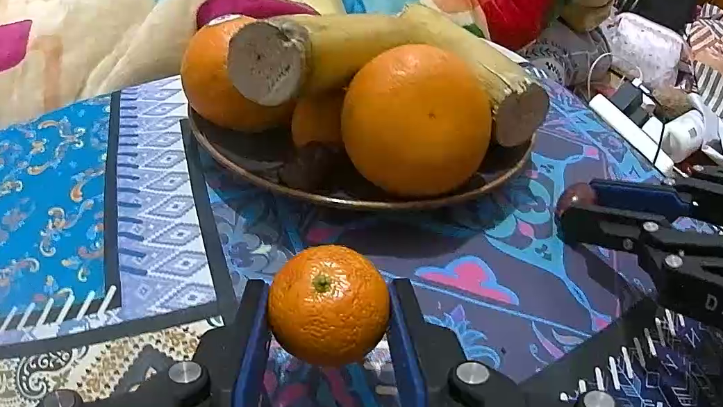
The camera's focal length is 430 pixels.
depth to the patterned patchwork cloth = 17.5cm
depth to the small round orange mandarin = 10.0cm
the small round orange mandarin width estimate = 3.2cm
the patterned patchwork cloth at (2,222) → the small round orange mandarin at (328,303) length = 18.8cm
